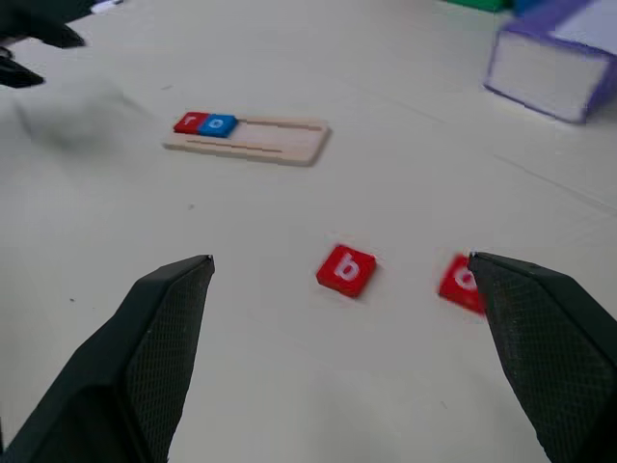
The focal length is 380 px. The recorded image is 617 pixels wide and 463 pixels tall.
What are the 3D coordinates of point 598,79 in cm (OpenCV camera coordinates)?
(22.4, -11.5, 28.5)

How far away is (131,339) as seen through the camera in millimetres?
62

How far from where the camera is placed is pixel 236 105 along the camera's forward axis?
1.305 feet

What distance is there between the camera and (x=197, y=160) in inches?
13.77

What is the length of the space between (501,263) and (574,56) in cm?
29.2

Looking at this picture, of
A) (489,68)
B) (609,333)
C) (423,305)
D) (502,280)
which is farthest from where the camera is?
(489,68)

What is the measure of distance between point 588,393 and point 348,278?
0.175 m

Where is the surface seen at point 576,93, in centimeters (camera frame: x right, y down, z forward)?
(21.9, -11.1, 30.0)

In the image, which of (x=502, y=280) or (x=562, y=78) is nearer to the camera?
(x=502, y=280)

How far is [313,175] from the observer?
0.313 meters

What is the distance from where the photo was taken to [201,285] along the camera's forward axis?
0.309 feet

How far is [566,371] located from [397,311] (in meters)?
0.162

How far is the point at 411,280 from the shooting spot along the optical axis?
23.8cm

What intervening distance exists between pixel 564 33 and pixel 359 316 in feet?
0.922

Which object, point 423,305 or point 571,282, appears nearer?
point 571,282

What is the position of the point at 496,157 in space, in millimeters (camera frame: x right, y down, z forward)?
(153, -59, 299)

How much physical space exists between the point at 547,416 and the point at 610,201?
0.836ft

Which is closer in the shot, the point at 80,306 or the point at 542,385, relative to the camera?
the point at 542,385

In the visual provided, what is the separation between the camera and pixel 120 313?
0.068 metres

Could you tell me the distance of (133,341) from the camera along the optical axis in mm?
62

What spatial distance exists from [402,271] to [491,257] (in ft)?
0.486

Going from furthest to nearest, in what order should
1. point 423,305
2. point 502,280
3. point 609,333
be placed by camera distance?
point 423,305, point 502,280, point 609,333

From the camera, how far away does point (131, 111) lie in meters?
0.424
